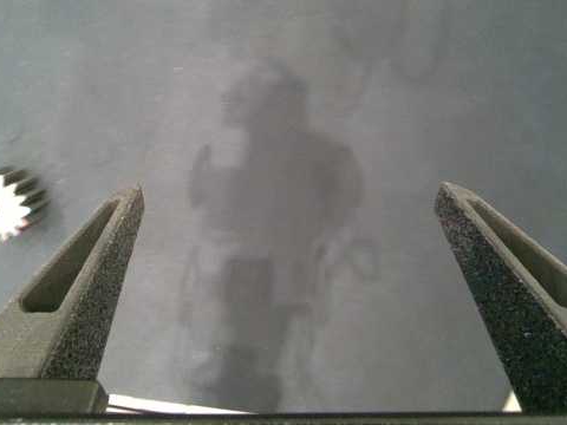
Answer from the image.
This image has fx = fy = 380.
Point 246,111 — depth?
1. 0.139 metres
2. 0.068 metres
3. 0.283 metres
3. 0.283 metres
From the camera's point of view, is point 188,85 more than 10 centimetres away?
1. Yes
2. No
1. Yes
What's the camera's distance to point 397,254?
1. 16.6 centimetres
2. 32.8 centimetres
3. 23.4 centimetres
2. 32.8 centimetres
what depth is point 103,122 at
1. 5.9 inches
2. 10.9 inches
2. 10.9 inches
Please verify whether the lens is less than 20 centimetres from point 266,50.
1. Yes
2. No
2. No
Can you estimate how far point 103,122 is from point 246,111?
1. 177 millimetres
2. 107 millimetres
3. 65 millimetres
2. 107 millimetres
